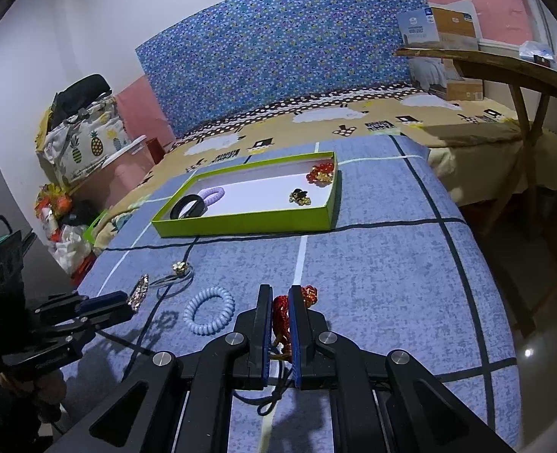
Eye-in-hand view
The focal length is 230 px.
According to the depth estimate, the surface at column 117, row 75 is 46 inches from the camera.
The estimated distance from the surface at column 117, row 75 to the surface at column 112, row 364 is 76 inches.
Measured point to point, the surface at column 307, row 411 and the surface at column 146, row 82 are 74 inches apart.
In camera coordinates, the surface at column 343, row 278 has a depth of 8 inches.
